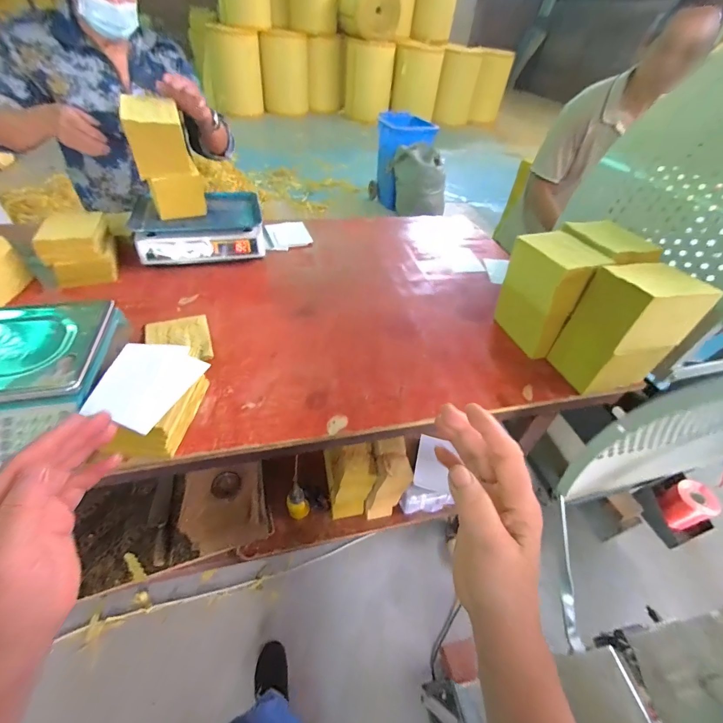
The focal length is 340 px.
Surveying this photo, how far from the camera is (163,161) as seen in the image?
0.830 m

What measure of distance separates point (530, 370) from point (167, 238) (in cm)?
93.9

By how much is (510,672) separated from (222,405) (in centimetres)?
54.8

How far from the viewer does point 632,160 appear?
79.4cm

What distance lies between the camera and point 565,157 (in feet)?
3.870

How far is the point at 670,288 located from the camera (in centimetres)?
57.5

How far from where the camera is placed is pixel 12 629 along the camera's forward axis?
0.220 meters

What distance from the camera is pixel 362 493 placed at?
3.088 ft

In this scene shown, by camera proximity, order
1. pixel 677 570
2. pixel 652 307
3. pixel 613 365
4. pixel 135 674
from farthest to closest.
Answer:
pixel 677 570 → pixel 135 674 → pixel 613 365 → pixel 652 307

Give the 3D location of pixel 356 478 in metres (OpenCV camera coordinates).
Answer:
(-0.012, 0.301, 0.885)

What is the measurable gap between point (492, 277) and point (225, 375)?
0.788 meters

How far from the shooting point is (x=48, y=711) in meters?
0.943

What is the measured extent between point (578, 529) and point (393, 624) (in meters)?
0.821

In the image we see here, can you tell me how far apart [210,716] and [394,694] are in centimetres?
52.4

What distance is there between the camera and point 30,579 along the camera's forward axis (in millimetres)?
220

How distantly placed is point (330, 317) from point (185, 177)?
0.521 metres

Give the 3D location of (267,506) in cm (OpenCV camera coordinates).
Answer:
(-26.4, 40.9, 97.3)

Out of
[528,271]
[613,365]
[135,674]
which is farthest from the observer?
[135,674]

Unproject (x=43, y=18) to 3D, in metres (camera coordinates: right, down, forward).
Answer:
(-0.834, -0.897, 0.903)

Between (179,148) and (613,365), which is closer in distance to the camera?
(613,365)

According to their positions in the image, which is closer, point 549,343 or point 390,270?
point 549,343

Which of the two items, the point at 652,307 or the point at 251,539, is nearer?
the point at 652,307

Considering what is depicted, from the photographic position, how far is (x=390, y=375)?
0.716 m
